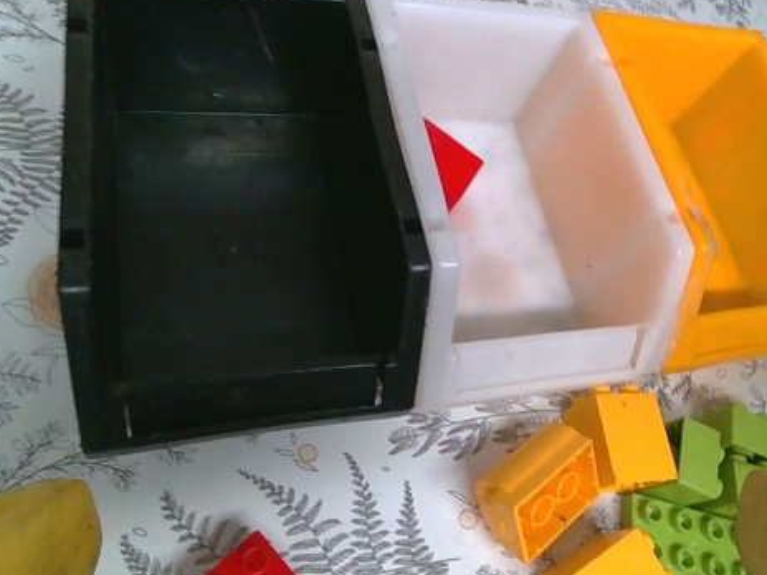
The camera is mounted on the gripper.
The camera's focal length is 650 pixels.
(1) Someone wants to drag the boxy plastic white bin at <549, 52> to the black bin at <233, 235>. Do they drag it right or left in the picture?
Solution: left
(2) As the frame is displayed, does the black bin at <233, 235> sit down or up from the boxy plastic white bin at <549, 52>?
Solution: down
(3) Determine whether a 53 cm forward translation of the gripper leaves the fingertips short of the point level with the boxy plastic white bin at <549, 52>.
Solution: no
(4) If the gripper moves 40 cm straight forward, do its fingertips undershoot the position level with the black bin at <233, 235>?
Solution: no
